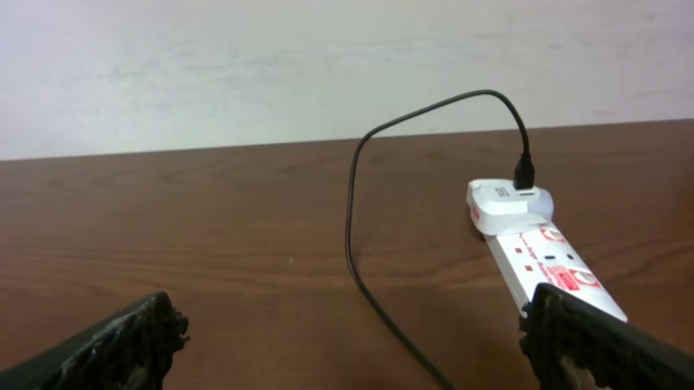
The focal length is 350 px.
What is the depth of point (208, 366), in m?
0.266
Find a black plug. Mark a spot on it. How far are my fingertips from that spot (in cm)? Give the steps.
Where the fingertips would meet: pixel (343, 322), depth: about 9.5 cm
Black plug: pixel (524, 174), depth: about 32.5 cm
Ahead = object depth - fingertip depth = 32.5 - 9.5 = 23.0 cm
Right of the fingertips: about 16.8 cm
Down from the fingertips: about -5.2 cm
Total distance = sqrt(ahead^2 + right^2 + down^2) = sqrt(23.0^2 + 16.8^2 + (-5.2)^2) = 29.0 cm
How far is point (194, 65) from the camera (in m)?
0.563
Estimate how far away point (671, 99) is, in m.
0.558
